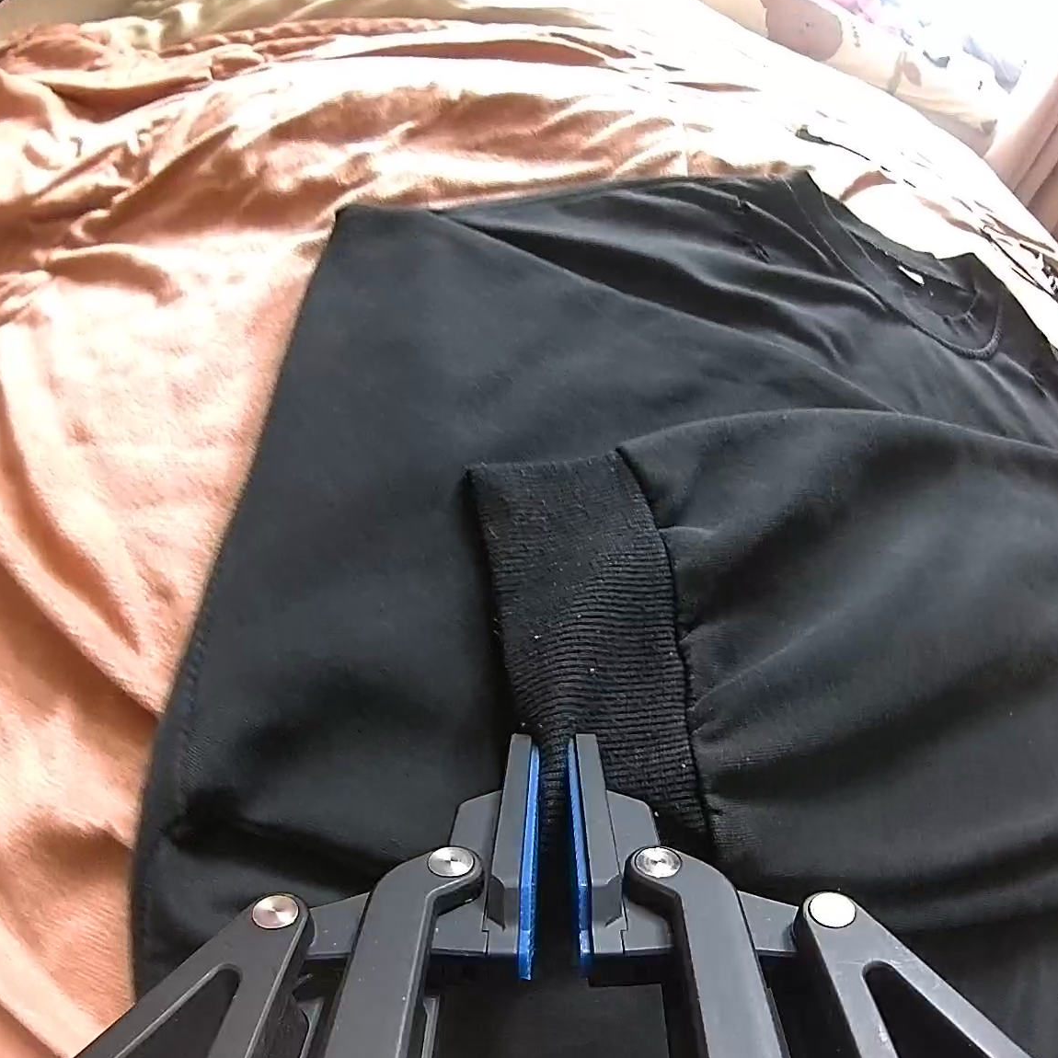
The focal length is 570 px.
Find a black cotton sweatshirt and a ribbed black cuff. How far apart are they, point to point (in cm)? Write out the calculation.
Black cotton sweatshirt: at (544, 334), depth ≈ 17.8 cm
Ribbed black cuff: at (585, 601), depth ≈ 13.0 cm
Offset across the image ≈ 9.2 cm
Depth offset = 17.8 - 13.0 = 4.8 cm
Total distance = sqrt(offset across the image^2 + depth offset^2) = sqrt(9.2^2 + 4.8^2) = 10.4 cm
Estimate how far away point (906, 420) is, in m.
0.181
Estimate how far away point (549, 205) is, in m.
0.222
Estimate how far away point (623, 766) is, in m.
0.118
